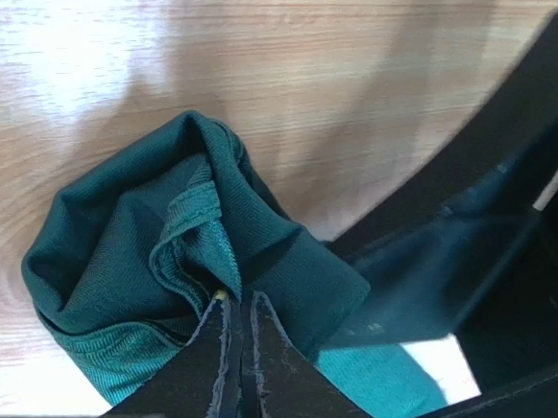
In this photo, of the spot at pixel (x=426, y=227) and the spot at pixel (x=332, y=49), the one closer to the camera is the spot at pixel (x=426, y=227).
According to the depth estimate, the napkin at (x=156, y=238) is 13 cm from the camera.
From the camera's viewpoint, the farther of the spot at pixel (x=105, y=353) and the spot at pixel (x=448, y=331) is the spot at pixel (x=448, y=331).
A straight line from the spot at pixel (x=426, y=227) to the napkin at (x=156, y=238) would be 6 cm long.
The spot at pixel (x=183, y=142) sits 15 cm from the camera.
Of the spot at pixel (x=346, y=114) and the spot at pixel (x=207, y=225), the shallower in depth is the spot at pixel (x=207, y=225).
